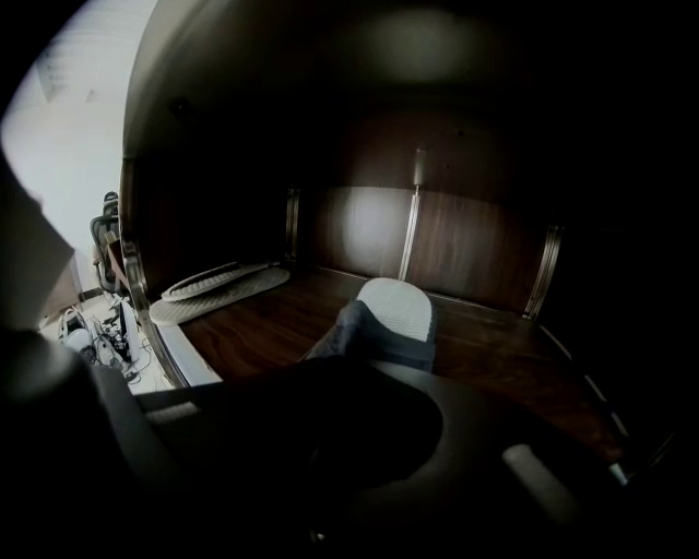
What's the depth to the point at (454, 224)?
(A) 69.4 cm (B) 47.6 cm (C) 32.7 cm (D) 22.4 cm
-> C
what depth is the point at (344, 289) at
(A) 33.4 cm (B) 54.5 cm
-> A
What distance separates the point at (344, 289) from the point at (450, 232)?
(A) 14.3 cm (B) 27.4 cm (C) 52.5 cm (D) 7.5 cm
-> B
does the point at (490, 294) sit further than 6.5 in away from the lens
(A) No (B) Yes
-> B
